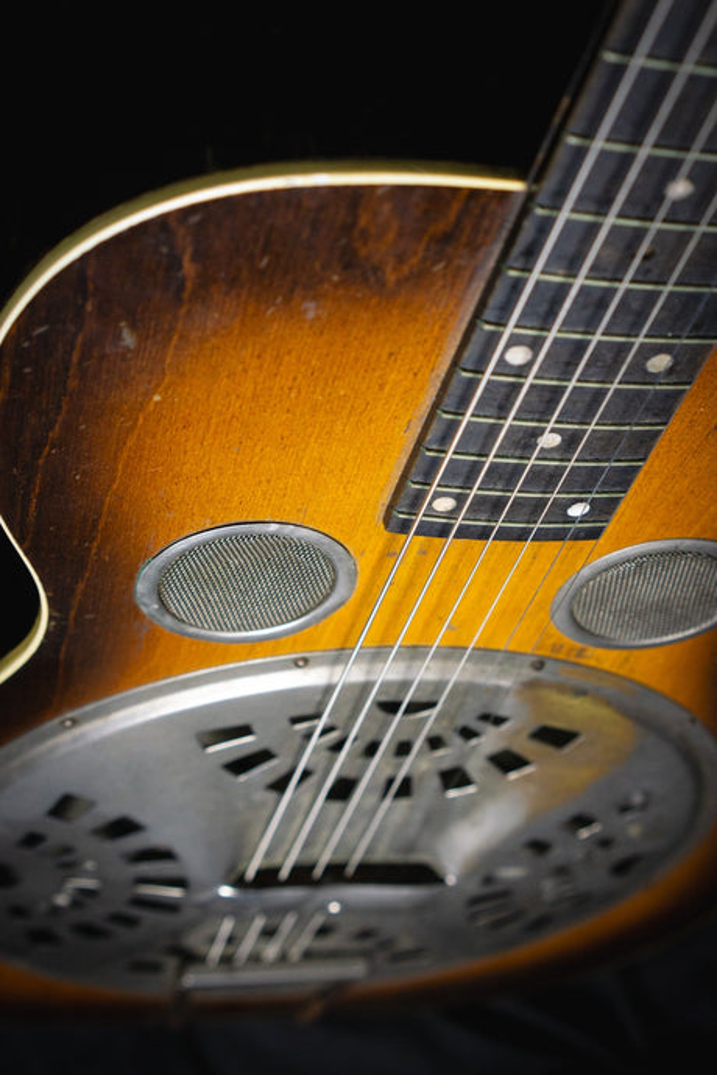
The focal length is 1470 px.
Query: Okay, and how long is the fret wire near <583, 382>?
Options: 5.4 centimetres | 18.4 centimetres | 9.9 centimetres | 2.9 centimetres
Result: 5.4 centimetres
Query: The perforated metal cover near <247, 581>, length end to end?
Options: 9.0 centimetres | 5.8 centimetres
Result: 5.8 centimetres
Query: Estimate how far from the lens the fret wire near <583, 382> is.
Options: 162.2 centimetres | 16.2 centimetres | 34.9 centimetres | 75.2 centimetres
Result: 34.9 centimetres
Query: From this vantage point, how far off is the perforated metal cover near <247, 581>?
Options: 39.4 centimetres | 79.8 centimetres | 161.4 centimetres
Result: 39.4 centimetres
